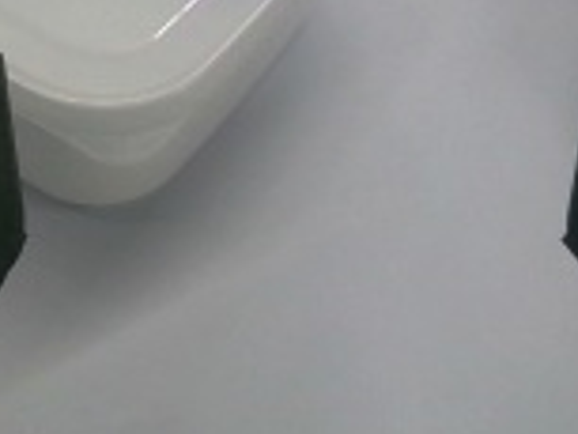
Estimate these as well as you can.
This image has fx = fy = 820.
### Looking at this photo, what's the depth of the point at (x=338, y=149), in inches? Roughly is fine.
9 inches

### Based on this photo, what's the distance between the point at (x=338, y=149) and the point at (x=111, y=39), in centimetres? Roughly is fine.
9 centimetres

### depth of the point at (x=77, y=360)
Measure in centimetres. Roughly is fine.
19 centimetres

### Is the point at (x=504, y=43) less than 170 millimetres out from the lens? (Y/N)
N

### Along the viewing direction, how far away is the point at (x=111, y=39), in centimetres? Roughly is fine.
16 centimetres

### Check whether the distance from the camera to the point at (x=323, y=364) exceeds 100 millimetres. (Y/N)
Y

